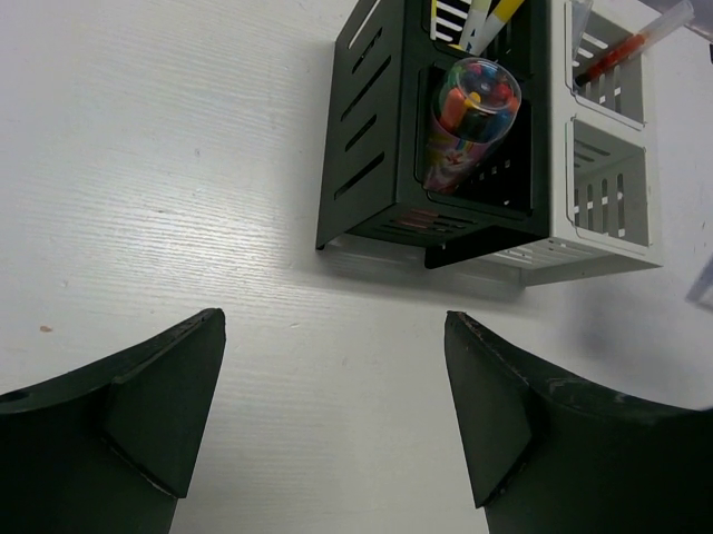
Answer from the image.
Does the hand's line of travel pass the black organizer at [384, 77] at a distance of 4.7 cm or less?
Yes.
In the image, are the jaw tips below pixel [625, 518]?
No.
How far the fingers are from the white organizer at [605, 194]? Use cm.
28.9
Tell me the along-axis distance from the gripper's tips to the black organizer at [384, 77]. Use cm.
17.3
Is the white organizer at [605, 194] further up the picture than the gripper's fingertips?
Yes.
